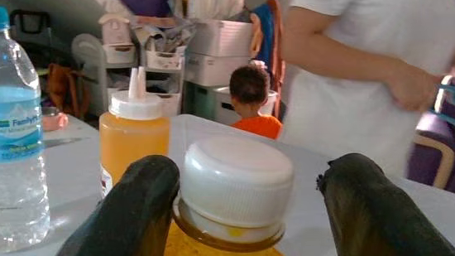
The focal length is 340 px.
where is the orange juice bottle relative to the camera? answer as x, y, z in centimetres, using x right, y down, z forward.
[-6.1, -1.8, 24.0]
